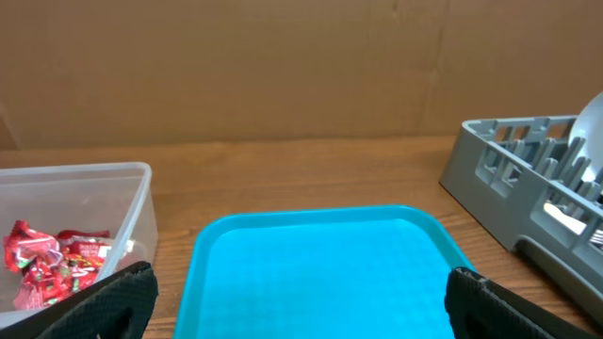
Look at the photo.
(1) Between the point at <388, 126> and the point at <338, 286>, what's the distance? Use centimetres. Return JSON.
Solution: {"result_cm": 40.8}
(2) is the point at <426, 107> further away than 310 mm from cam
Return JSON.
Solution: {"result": true}
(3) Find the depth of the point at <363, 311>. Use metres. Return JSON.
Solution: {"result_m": 0.297}
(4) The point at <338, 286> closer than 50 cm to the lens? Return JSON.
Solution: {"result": true}
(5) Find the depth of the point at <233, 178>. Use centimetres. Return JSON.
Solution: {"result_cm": 49.7}
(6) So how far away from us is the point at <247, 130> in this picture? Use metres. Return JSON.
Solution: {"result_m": 0.604}
